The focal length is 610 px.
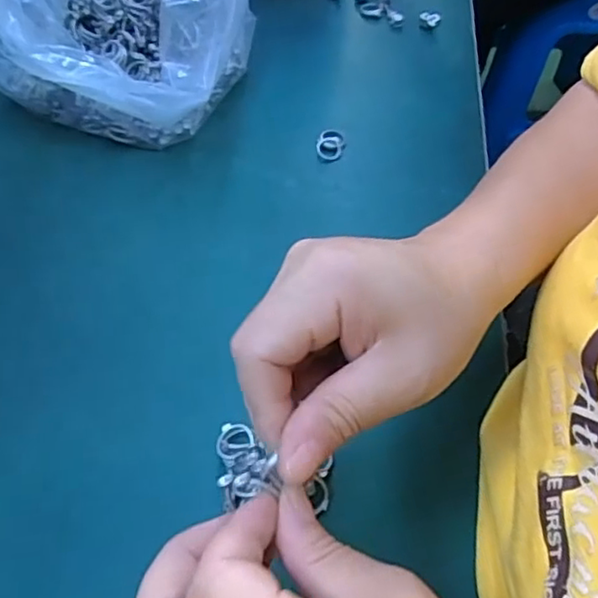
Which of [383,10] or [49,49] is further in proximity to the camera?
[383,10]

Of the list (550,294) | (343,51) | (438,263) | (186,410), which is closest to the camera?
(438,263)

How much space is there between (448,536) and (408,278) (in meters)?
0.158

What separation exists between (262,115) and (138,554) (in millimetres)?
318

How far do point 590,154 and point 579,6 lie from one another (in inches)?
33.34

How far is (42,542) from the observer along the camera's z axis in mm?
331

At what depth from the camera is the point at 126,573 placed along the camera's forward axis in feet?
1.037

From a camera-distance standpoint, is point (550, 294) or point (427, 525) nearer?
point (550, 294)

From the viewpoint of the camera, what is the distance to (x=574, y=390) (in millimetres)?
232

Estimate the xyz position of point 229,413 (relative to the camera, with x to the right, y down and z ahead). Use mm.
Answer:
(-37, 59, 347)

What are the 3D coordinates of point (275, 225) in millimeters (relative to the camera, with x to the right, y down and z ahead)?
(-15, -53, 423)

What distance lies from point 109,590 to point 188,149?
0.292 metres

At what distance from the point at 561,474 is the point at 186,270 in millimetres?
258

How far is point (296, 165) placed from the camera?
45.5 cm

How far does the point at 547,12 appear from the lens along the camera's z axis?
3.101 feet

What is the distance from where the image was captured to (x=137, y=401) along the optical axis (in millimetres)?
362

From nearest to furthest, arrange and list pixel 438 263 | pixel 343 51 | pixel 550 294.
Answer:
pixel 438 263
pixel 550 294
pixel 343 51

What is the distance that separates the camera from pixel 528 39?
99.3 centimetres

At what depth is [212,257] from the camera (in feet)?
1.350

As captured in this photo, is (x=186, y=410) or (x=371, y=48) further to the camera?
(x=371, y=48)

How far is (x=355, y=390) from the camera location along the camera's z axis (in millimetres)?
220

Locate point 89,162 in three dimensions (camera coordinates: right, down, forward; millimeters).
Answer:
(-158, -106, 464)

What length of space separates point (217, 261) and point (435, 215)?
159mm
